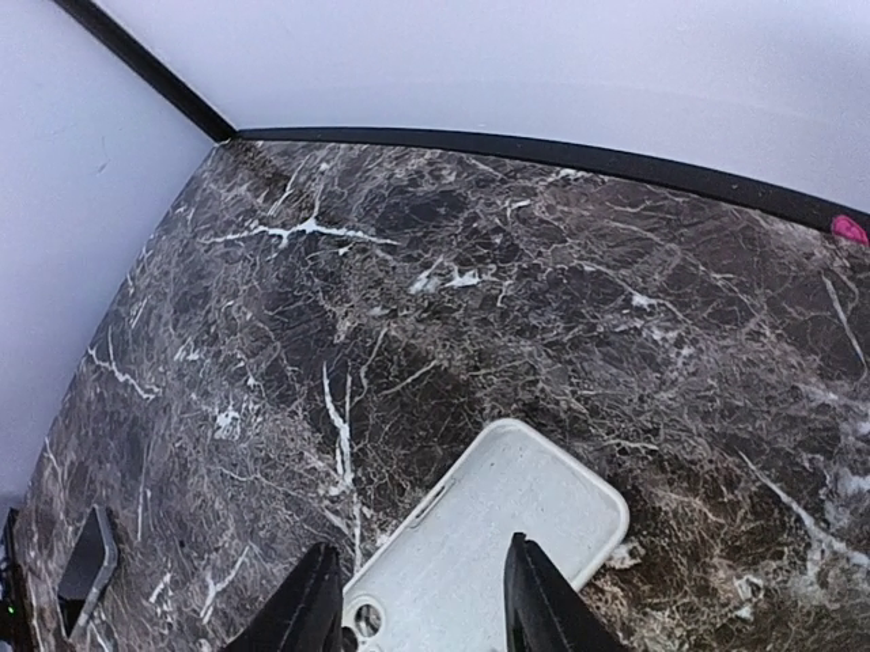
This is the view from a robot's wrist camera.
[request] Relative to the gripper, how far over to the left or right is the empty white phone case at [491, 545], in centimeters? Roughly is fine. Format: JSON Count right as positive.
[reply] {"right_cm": 3}
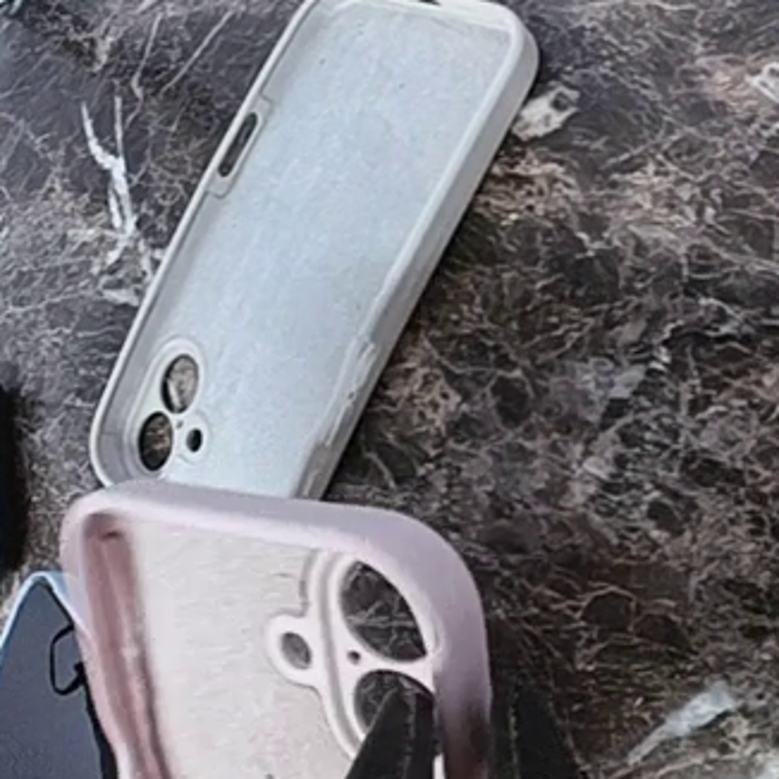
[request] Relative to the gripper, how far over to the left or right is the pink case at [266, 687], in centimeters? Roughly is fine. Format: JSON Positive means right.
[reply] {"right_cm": -3}
